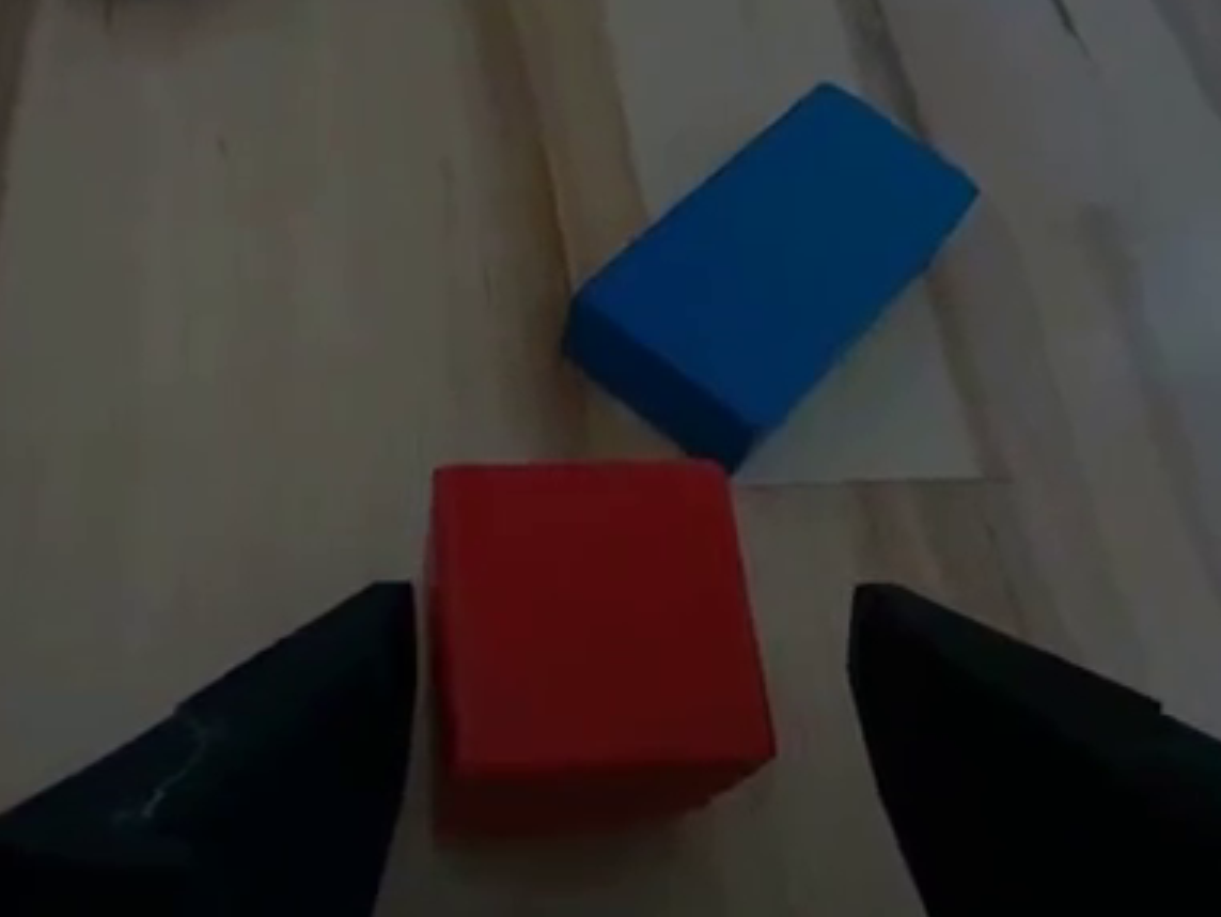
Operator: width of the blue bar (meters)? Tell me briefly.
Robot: roughly 0.031 meters
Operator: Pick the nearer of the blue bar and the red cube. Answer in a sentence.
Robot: The red cube is closer.
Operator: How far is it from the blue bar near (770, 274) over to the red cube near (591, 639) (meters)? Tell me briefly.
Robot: About 0.068 meters apart.
